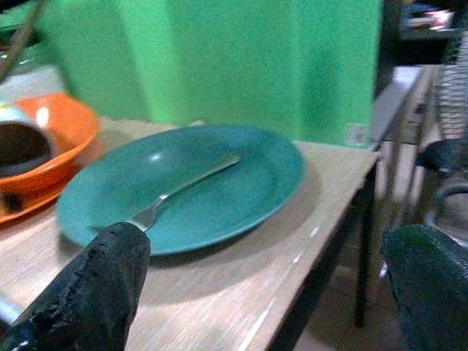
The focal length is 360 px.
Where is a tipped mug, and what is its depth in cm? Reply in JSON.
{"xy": [1, 141], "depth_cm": 39.4}
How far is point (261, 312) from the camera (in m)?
0.237
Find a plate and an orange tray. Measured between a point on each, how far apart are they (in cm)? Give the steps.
Plate: pixel (224, 190), depth ≈ 34.5 cm
Orange tray: pixel (72, 125), depth ≈ 45.5 cm
Gap in the image plane ≈ 21.6 cm
Depth gap = 45.5 − 34.5 = 11.0 cm
Straight-line distance = √(gap in the image plane² + depth gap²) = √(21.6² + 11.0²) = 24.2 cm
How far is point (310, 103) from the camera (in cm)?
40.3
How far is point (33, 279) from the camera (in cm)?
29.7
